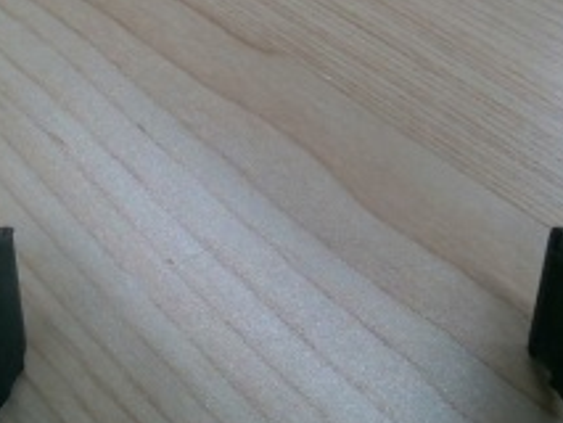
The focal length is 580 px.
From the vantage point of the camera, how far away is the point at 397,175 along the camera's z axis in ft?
0.39

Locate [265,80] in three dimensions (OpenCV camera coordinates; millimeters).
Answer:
(-4, -29, 129)

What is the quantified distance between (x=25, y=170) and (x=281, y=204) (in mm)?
53

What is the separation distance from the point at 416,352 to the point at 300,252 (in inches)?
1.07

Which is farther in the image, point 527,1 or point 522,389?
point 527,1

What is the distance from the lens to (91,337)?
99mm

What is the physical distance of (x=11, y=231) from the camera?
0.265 feet

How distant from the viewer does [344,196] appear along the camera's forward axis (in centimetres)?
11.6

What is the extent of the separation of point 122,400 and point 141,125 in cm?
5.7

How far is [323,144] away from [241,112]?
1.9 centimetres

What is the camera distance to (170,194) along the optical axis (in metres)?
0.11

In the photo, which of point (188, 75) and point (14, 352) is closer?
point (14, 352)

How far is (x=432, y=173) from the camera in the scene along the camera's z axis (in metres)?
0.12

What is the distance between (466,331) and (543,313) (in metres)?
0.02

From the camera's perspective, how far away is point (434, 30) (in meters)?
0.14

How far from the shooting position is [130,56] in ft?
0.43

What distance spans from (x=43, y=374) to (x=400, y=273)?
0.07m

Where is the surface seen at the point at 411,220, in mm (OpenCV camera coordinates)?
(25, 2, 115)

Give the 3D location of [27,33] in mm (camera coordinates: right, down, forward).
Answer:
(-60, -42, 131)

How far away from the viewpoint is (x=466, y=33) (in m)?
0.14
